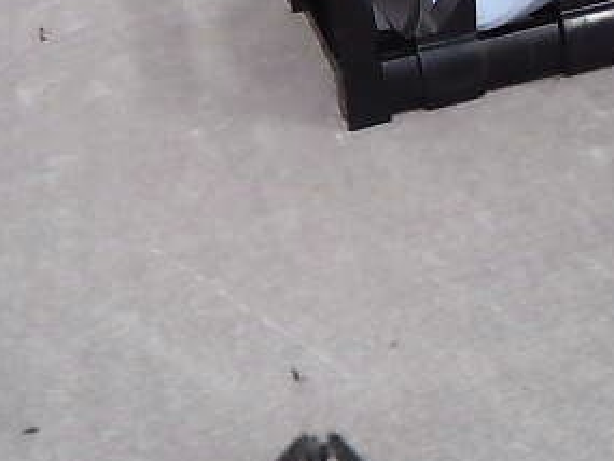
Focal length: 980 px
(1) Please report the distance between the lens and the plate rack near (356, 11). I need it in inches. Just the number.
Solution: 13.3
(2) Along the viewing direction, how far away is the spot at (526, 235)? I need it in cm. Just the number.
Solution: 29.9
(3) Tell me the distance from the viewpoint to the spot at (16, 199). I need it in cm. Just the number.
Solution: 35.3
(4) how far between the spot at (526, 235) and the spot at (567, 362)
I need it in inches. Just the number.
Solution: 2.2
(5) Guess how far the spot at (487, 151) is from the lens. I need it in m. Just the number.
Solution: 0.337
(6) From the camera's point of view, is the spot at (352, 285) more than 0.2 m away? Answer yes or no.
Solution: Yes.
